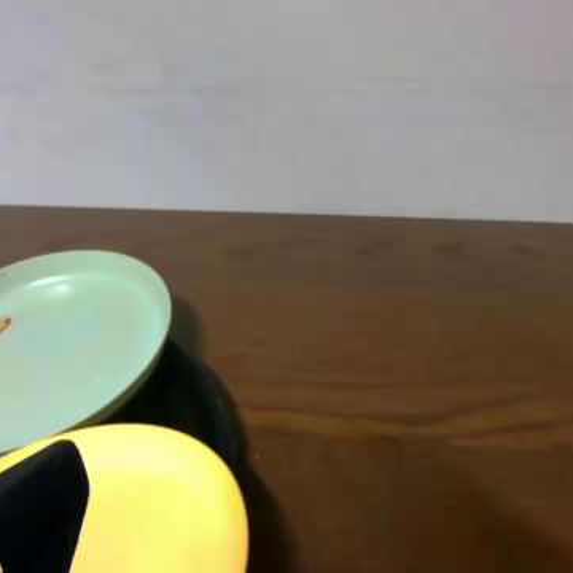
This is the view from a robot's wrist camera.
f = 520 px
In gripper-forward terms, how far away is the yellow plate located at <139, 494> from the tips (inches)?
4.6
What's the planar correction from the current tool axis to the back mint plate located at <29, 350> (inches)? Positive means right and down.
[-8.2, 4.7]
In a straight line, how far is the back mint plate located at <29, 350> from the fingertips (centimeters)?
33.4
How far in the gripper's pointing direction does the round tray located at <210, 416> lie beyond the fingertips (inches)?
7.0
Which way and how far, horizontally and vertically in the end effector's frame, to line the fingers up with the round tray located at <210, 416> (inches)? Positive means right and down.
[-2.8, 5.1]
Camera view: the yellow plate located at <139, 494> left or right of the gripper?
left
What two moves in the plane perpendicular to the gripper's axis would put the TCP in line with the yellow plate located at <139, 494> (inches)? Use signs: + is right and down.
[-3.7, 5.1]
